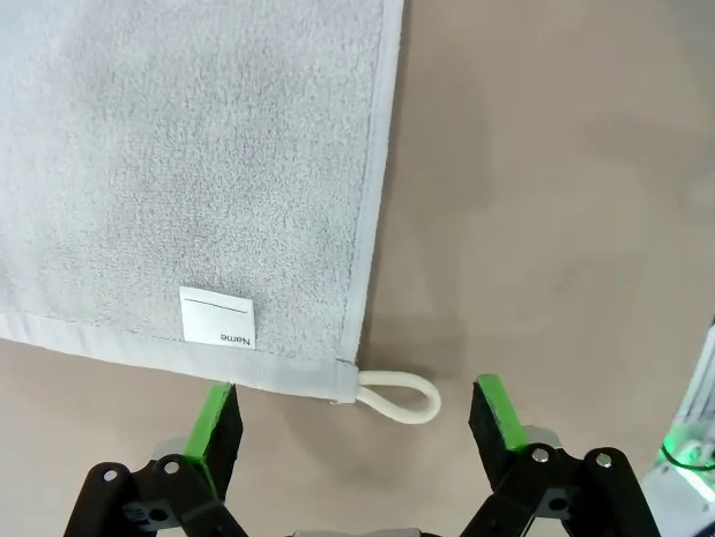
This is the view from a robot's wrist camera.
Question: delta depth point [546, 232] vs point [522, 487]?
[A] 34 mm [B] 72 mm [C] 323 mm [D] 152 mm
Answer: [B]

Question: Tell me the distance between the camera and point [239, 317].
[A] 37 mm [B] 17 mm [C] 164 mm [D] 78 mm
Answer: [C]

Question: Point [365, 166] and point [239, 317]: distance?
[A] 50 mm [B] 77 mm [C] 120 mm
Answer: [B]

